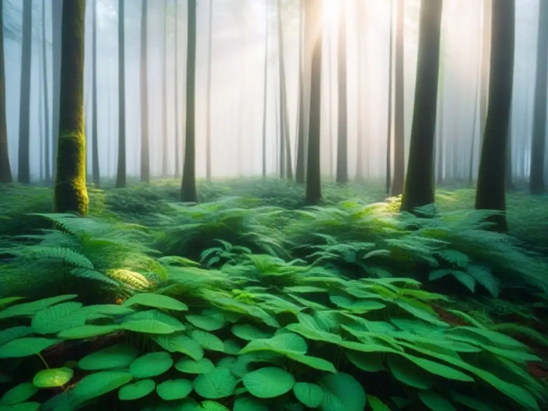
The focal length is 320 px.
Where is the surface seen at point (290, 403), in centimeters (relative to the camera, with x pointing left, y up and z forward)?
(-10, -118, 192)

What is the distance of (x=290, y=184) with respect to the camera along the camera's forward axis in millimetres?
16969

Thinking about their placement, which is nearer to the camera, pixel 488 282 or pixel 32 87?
pixel 488 282

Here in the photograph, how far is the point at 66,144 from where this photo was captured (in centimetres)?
557

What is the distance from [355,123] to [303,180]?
43214 mm

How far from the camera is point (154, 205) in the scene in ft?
37.5

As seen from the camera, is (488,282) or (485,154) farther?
(485,154)

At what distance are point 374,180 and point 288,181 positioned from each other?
41.2 ft

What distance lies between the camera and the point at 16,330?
6.85ft

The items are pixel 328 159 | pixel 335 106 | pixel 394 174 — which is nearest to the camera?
pixel 394 174

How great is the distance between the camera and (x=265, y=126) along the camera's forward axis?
27.6m

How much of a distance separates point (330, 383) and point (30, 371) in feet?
6.43

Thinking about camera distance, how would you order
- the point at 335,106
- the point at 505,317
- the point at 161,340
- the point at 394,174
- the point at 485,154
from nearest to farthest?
1. the point at 161,340
2. the point at 505,317
3. the point at 485,154
4. the point at 394,174
5. the point at 335,106

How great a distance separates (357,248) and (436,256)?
1.45 metres

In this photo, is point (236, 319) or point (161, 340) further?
point (236, 319)

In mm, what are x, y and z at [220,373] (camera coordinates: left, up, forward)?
(335, -1059, 2029)

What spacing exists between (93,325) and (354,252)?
362 centimetres

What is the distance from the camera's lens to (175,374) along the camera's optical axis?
2.12 m

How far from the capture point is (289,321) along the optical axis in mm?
2775

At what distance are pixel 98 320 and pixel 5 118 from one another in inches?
574

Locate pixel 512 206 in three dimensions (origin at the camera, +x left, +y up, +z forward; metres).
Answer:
(-8.48, -0.03, 11.47)

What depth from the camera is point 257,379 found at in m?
1.93

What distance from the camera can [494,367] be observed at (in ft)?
7.98
